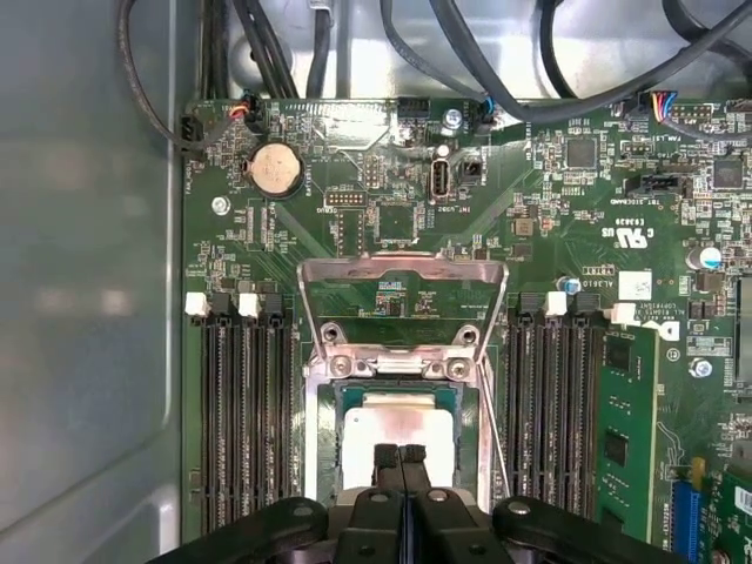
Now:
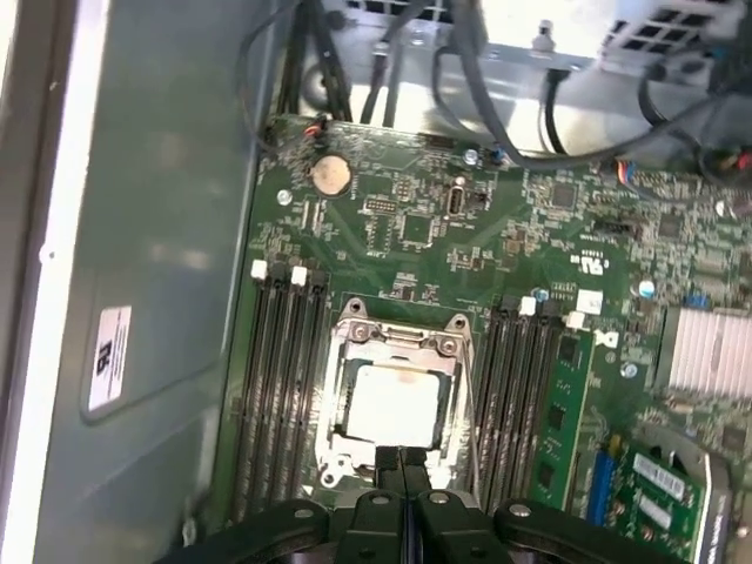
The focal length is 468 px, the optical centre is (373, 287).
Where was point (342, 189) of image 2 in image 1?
[293, 185]
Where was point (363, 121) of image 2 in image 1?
[310, 95]
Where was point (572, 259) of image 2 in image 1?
[605, 232]
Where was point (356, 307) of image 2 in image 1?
[332, 334]
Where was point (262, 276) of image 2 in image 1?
[201, 312]
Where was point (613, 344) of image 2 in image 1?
[675, 337]
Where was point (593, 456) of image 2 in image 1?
[669, 487]
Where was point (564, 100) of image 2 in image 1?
[564, 31]
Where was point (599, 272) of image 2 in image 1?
[643, 244]
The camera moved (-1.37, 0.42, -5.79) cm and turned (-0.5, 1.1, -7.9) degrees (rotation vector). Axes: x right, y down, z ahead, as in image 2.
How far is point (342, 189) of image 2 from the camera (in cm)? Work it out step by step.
In image 1: (293, 185)
Lens distortion: small
Without the rotation = (293, 185) rotated by (0.5, -1.1, 7.9) degrees = (299, 170)
Shift in x = 299 - 342 = -43 px
Pixels from centre = 299 - 373 = -74 px
Depth = (focal length * move right - pixels from centre * move ahead) / shift = (468 * (-1.37) - (-74) * (-5.79)) / (-43) = (-641.16 - 428.46) / (-43) = -1069.62 / (-43) = 24.9 cm
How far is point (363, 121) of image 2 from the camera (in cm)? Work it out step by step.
In image 1: (310, 95)
Lens distortion: small
Without the rotation = (310, 95) rotated by (0.5, -1.1, 7.9) degrees = (328, 82)
Shift in y = 82 - 121 = -39 px
Pixels from centre = 82 - 287 = -205 px
Depth = (focal length * move down - pixels from centre * move ahead) / shift = (468 * 0.42 - (-205) * (-5.79)) / (-39) = (196.56 - 1186.95) / (-39) = -990.39 / (-39) = 25.4 cm
